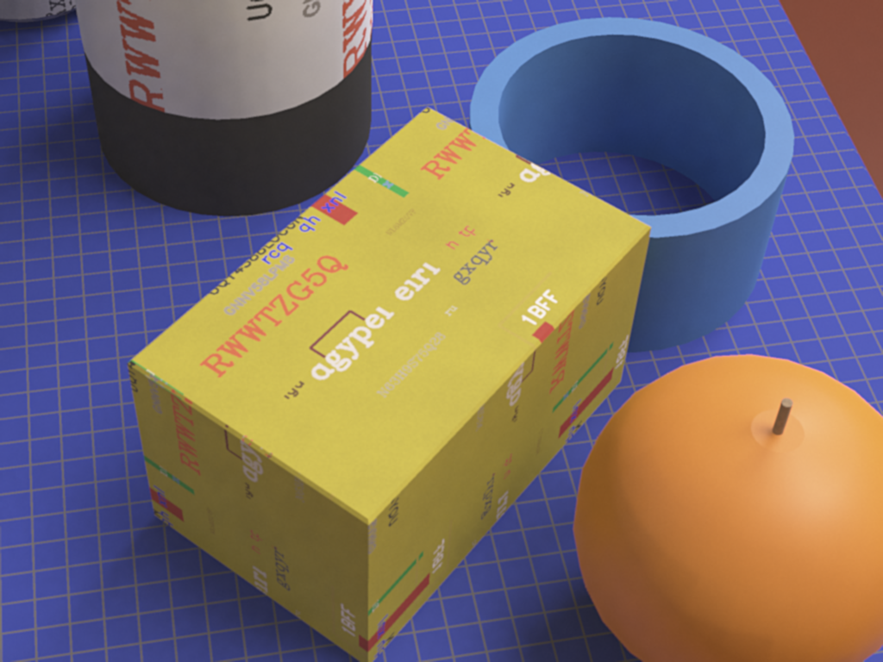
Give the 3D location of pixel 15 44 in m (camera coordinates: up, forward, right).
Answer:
(0.097, 0.532, -0.144)

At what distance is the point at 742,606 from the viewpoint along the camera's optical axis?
0.335 meters

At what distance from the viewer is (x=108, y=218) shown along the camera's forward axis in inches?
18.94

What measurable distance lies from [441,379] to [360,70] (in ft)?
0.479

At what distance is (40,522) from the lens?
0.410 m

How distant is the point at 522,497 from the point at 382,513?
0.284ft

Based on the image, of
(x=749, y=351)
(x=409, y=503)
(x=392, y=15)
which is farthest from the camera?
(x=392, y=15)

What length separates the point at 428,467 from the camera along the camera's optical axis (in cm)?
35.1

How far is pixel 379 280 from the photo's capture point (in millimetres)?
382

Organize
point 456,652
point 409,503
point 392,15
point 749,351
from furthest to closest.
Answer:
point 392,15, point 749,351, point 456,652, point 409,503

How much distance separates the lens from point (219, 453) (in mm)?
363

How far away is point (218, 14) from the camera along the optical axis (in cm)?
42.5

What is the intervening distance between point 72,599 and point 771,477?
0.579ft

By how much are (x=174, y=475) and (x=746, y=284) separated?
6.96 inches

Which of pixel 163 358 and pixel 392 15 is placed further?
pixel 392 15

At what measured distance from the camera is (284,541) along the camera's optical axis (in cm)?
37.1

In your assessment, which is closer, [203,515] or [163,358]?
[163,358]

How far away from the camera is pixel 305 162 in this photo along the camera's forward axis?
47.7cm

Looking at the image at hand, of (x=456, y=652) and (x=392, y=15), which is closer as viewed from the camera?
(x=456, y=652)

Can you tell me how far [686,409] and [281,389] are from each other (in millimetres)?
92

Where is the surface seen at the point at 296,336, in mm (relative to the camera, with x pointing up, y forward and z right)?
(-1, 370, -34)

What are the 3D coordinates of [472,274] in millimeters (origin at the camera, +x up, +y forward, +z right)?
(14, 385, 8)

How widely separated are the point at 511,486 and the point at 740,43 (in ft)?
0.701
